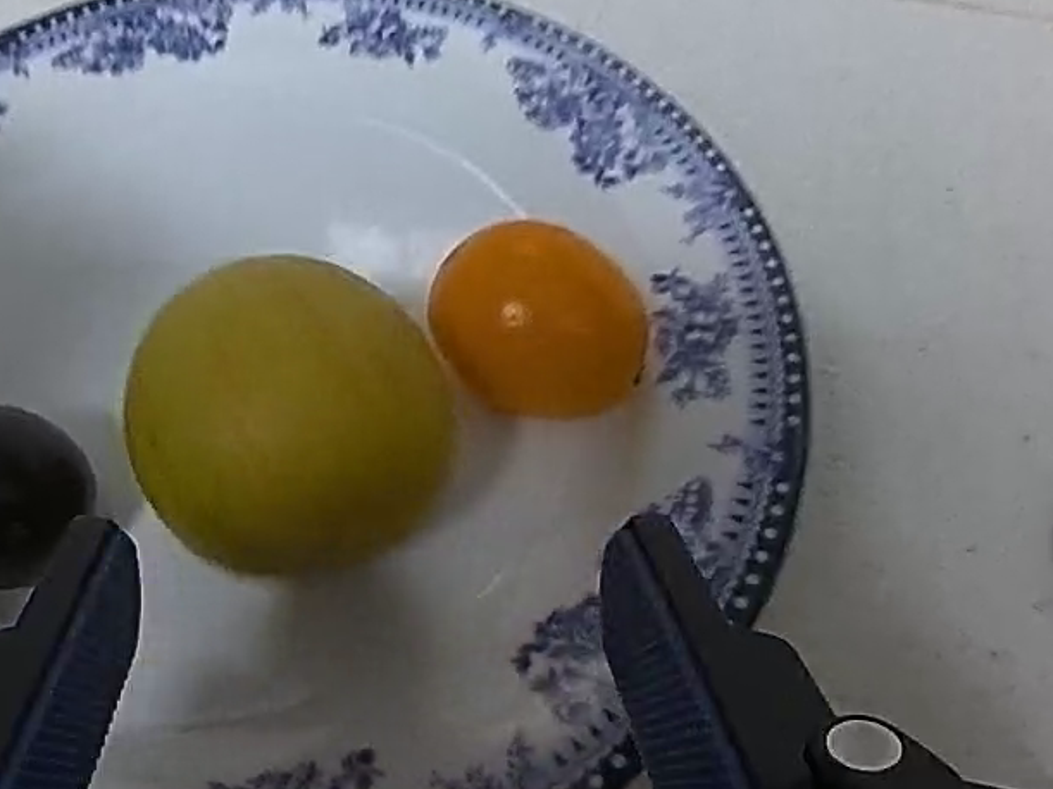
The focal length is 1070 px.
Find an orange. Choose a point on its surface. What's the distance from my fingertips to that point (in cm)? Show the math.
Where the fingertips would meet: pixel (377, 546), depth ≈ 12.9 cm
Orange: pixel (540, 316), depth ≈ 16.8 cm
Ahead = object depth - fingertip depth = 16.8 - 12.9 = 3.9 cm
Right of the fingertips ≈ 2.6 cm
Down from the fingertips ≈ -2.6 cm
Total distance = √(ahead² + right² + down²) = √(3.9² + 2.6² + (-2.6)²) = 5.4 cm
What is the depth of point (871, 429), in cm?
17.8
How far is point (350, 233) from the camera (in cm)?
21.3
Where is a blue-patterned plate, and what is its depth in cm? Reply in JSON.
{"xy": [529, 622], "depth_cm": 15.2}
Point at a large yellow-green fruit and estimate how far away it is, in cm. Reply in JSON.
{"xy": [288, 414], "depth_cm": 14.6}
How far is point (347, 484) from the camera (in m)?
0.147
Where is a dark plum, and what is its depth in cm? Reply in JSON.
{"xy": [7, 493], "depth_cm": 15.6}
